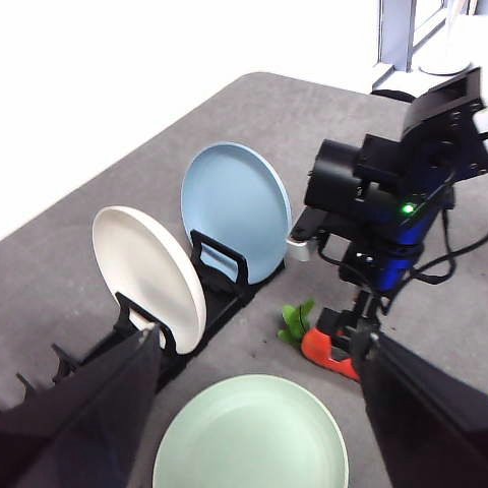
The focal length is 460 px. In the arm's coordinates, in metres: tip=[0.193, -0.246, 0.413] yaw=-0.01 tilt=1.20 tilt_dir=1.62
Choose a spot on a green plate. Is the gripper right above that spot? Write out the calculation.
Green plate: pixel (250, 437)
Spot straight below the gripper: below the image
Offset right in the image ≈ -0.065 m
Offset up in the image ≈ 0.161 m
Image right, in the arm's axes = (cos(yaw), sin(yaw)) = (cos(-0.01), sin(-0.01)) = (1.000, -0.010)
Image up, in the arm's axes = (-sin(yaw), cos(yaw)) = (0.010, 1.000)
Move = offset right * image right + offset up * image up = -0.065 * (1.000, -0.010) + 0.161 * (0.010, 1.000) = (-0.063, 0.162) m
Goal = tip + move = (0.193, -0.246) + (-0.063, 0.162) = (0.130, -0.084) m
Distance to move = sqrt((-0.063)^2 + 0.162^2) = 0.174 m
Lined up (within 0.02 m)? 0.174 >= 0.02, so no
